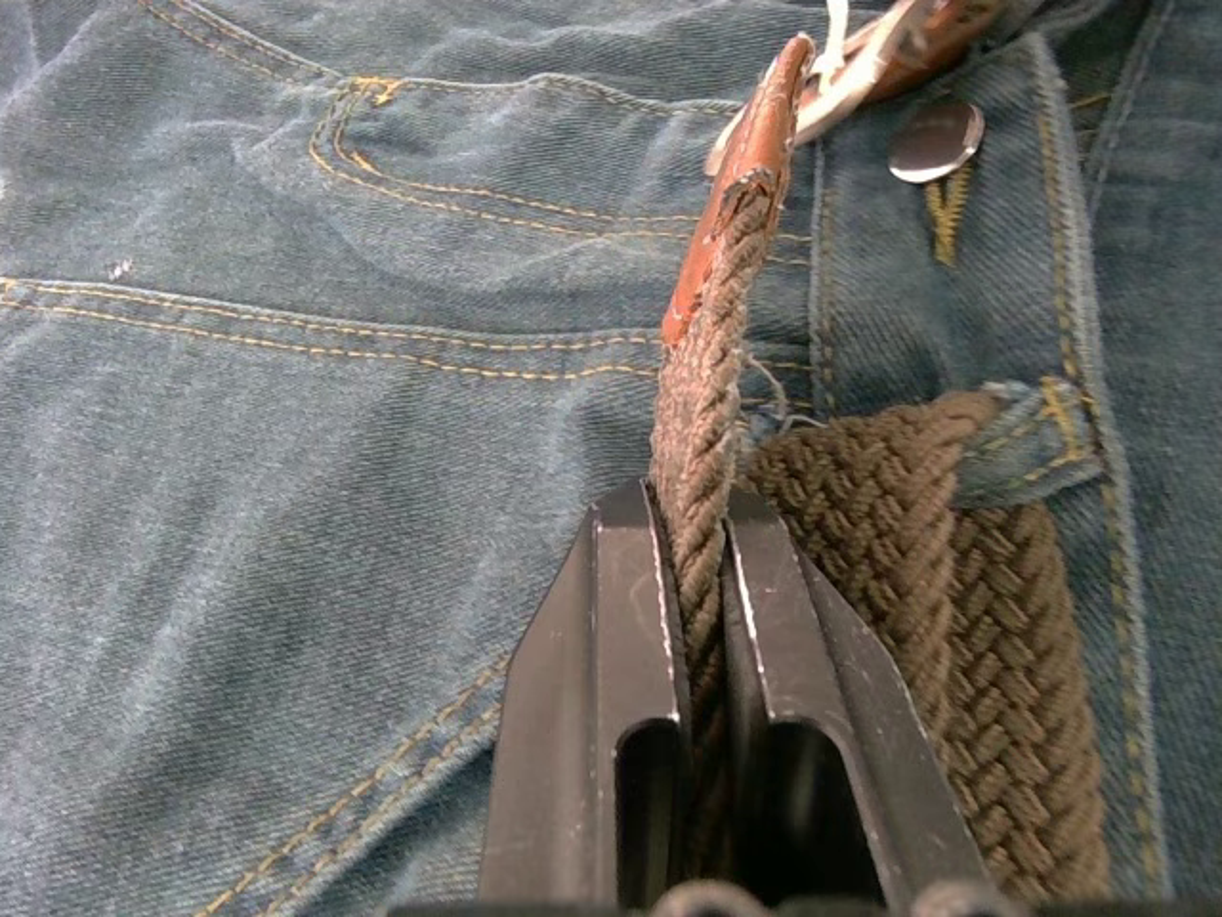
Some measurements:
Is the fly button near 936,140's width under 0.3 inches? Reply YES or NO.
NO
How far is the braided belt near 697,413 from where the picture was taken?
The braided belt near 697,413 sits about 79 millimeters away.
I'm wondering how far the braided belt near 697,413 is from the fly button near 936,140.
My estimate is 85 millimeters.
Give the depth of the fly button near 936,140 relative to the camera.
It's roughly 129 millimeters from the lens.
